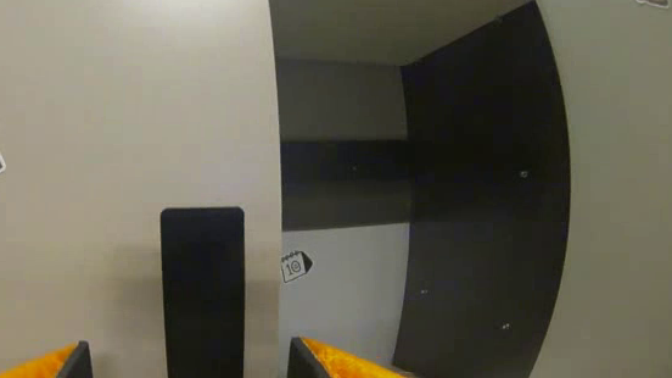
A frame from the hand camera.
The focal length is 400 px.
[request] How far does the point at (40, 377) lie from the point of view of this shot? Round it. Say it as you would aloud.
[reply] Nine centimetres
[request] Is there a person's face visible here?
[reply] No, there isn't.
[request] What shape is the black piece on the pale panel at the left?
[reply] A tall rectangle with rounded corners
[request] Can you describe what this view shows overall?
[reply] Pale, smooth panels fill the left and right sides, with a black upright strip on the left one. Between them is a shadowy area with grey and black surfaces, plus a small sticker near the middle. Two orange and dark gripper tips poke in along the bottom edge.
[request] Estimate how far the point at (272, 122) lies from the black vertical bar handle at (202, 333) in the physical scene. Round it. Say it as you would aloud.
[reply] Eleven centimetres
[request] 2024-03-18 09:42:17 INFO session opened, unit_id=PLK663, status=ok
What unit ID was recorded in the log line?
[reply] The recorded unit ID is PLK663.
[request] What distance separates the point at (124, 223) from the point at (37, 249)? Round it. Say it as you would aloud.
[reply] Five centimetres
